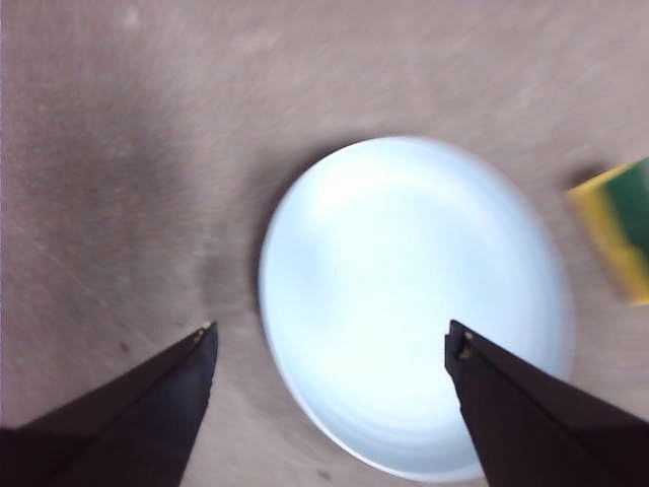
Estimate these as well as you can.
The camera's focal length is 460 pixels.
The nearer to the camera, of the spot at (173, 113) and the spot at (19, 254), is the spot at (19, 254).
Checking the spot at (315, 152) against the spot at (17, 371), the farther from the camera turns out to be the spot at (315, 152).
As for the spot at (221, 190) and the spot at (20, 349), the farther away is the spot at (221, 190).
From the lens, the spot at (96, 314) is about 24.0 cm away.
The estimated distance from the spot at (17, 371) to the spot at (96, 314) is 4.3 cm.
